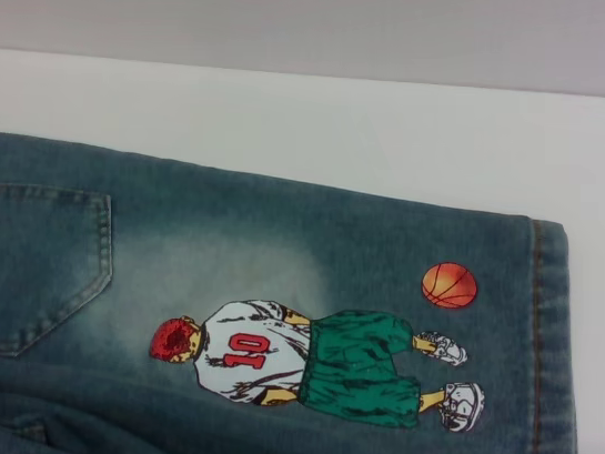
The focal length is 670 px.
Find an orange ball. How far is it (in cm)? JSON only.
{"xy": [450, 286], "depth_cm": 34.8}
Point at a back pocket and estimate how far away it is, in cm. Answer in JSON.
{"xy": [6, 259], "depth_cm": 39.7}
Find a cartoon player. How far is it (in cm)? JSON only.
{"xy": [262, 354], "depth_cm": 34.0}
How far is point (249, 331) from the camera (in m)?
0.349
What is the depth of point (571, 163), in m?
0.396
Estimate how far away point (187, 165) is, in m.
0.425
